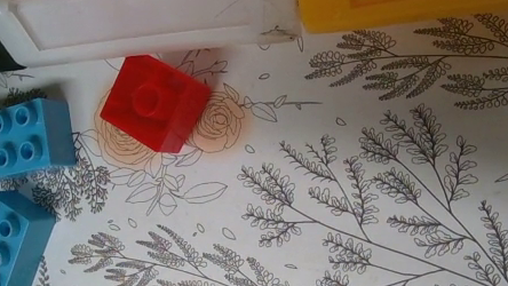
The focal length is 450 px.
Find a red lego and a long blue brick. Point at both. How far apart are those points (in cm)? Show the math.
Red lego: pixel (155, 103), depth ≈ 17.4 cm
Long blue brick: pixel (7, 240), depth ≈ 21.3 cm
Offset in the image plane ≈ 9.5 cm
Depth offset = 21.3 - 17.4 = 3.9 cm
Straight-line distance = √(offset in the image plane² + depth offset²) = √(9.5² + 3.9²) = 10.3 cm
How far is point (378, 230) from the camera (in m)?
0.169
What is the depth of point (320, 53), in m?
0.173
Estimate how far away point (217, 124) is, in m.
0.191
